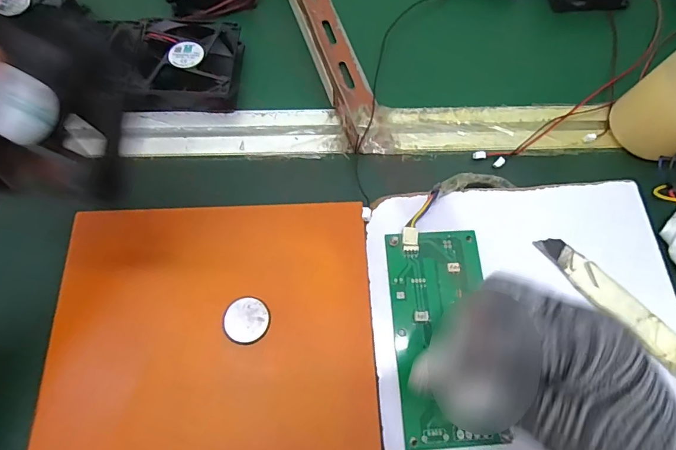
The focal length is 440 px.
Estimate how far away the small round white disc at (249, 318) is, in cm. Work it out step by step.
Edge pixels: (246, 296), (246, 345)
Real size ≈ 3.1 cm
Size in pixels = 345 - 296 = 49 px
Distance = focal length · real size / size in pixels = 440 · 3.1 / 49 = 27.8 cm
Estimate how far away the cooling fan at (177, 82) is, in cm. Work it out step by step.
Edge pixels: (118, 38), (241, 39)
Real size ≈ 10.4 cm
Size in pixels = √((241 - 118)² + (39 - 38)²) = 123 px
Distance = focal length · real size / size in pixels = 440 · 10.4 / 123 = 37.2 cm
